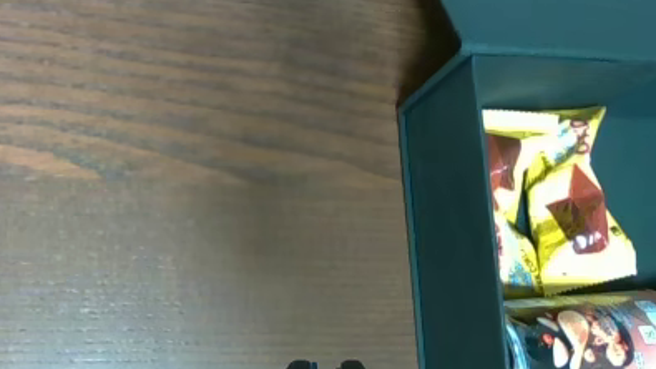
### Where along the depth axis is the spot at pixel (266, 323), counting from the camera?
27.2 cm

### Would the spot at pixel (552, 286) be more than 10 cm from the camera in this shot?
yep

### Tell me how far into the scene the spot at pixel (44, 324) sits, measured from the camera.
24.7 cm

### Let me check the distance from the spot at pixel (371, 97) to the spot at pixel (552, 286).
14.0 cm

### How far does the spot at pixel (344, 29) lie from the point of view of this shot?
31.3 cm

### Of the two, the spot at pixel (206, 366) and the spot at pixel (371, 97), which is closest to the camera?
the spot at pixel (206, 366)

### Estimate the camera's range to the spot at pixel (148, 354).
25.6 cm

